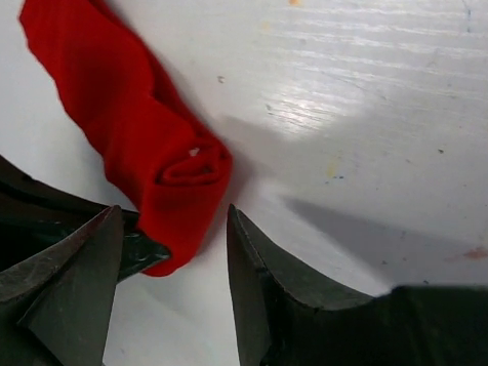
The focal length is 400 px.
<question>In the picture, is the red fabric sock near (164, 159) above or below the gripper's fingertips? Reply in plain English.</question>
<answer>The red fabric sock near (164, 159) appears above the gripper's fingertips in the picture.</answer>
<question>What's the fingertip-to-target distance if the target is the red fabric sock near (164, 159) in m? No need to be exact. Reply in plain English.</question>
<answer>I'd put it at 0.04 m.</answer>
